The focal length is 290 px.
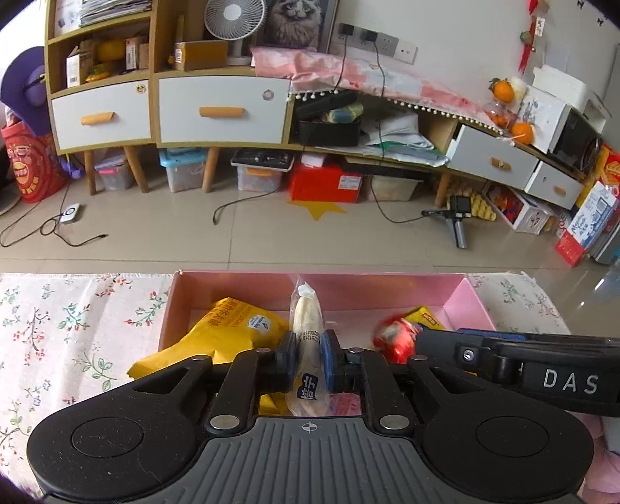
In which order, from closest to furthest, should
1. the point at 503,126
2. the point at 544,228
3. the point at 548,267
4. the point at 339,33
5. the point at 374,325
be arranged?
the point at 374,325 → the point at 339,33 → the point at 503,126 → the point at 548,267 → the point at 544,228

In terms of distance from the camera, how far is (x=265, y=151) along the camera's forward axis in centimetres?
84.8

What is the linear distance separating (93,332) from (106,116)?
30.04 inches

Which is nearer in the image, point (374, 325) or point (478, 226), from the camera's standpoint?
point (374, 325)

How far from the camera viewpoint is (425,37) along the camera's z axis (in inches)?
30.82

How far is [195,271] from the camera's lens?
195mm

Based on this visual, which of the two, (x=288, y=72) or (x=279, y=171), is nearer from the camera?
(x=288, y=72)

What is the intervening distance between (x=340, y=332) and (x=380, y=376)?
15.4 centimetres

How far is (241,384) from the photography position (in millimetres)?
76

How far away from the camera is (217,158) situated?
83.6cm

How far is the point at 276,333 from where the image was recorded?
0.166m

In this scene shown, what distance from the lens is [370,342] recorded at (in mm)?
232

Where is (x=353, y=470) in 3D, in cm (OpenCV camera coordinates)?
(0.8, 3.9, 4.5)

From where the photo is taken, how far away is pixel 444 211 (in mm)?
930

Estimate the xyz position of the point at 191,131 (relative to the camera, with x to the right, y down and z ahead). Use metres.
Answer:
(-0.345, -0.394, 0.718)

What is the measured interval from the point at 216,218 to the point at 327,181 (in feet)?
1.233

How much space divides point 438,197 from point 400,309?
95.4 cm

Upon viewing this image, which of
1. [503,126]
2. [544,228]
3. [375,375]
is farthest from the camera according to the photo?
[544,228]

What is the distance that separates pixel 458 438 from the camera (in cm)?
5.0

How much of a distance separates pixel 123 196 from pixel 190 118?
382 millimetres

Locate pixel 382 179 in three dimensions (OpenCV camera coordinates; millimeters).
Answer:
(247, -308, 957)

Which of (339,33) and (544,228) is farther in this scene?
(544,228)

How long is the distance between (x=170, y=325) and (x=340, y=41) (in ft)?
3.433
